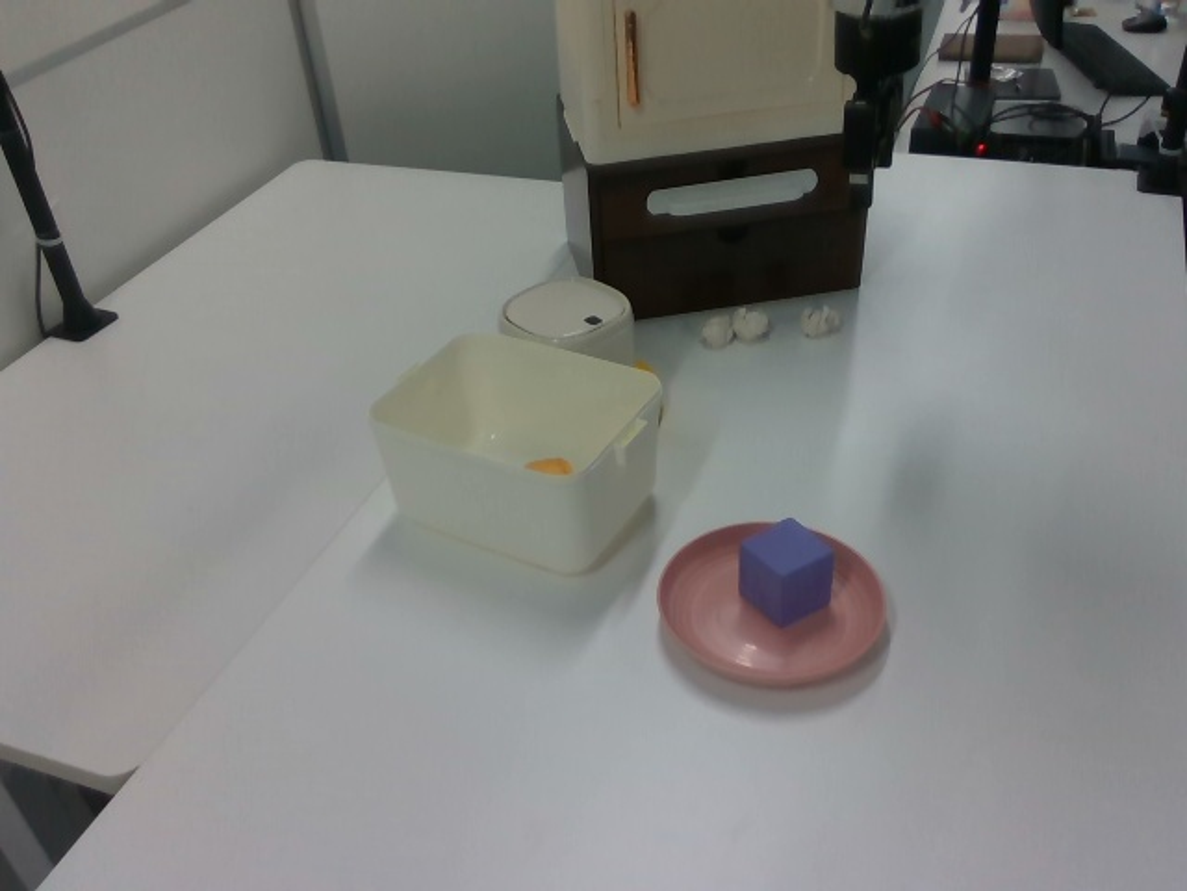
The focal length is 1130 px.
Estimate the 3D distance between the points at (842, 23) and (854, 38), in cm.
2.0
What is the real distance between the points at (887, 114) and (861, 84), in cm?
3.8
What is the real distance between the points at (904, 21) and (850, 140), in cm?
10.7
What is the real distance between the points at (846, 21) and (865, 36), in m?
0.027
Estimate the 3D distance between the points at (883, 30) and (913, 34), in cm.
3.1
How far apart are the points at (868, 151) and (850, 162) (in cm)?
2.0
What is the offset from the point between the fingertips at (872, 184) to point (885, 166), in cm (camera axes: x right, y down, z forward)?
2.0, -2.5, 2.9
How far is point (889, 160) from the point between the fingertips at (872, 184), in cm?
4.4
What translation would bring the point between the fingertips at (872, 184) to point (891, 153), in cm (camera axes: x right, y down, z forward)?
2.3, -3.5, 1.9
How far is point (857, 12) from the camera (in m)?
0.959
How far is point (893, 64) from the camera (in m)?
0.984
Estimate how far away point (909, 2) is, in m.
0.950
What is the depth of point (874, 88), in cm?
99.6
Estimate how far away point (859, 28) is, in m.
0.973
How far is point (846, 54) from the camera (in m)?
0.995
